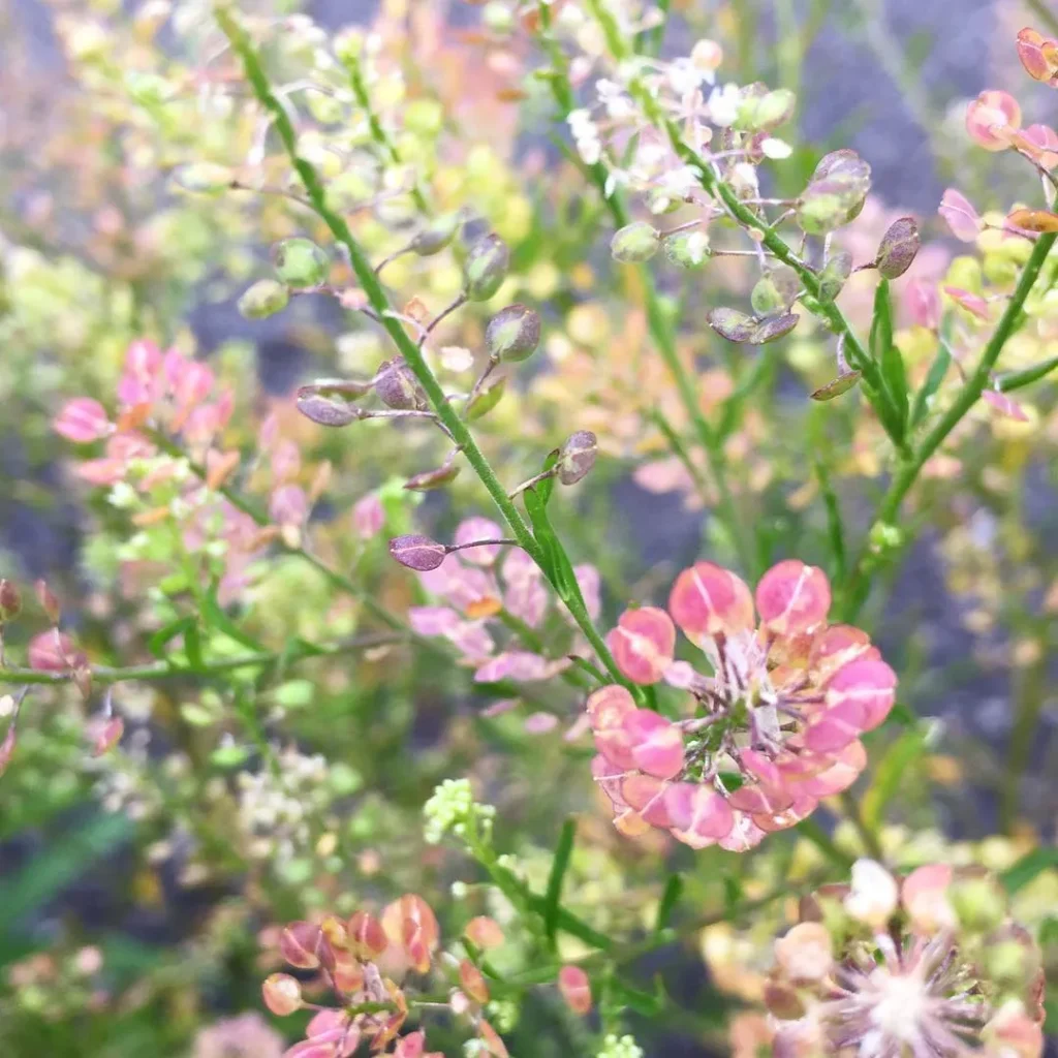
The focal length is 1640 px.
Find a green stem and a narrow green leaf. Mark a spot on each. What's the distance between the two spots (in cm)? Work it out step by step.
Green stem: at (401, 338), depth ≈ 7.2 cm
Narrow green leaf: at (889, 354), depth ≈ 7.9 cm
Gap across the image ≈ 2.3 cm
Depth gap = 7.9 − 7.2 = 0.7 cm
Straight-line distance = √(gap across the image² + depth gap²) = √(2.3² + 0.7²) = 2.4 cm
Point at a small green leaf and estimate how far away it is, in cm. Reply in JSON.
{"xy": [558, 879], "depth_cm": 8.4}
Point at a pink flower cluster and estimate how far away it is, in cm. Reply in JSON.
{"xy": [738, 707], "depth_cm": 7.2}
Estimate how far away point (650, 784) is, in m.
0.070
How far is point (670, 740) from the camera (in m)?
0.068
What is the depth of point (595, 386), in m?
0.115
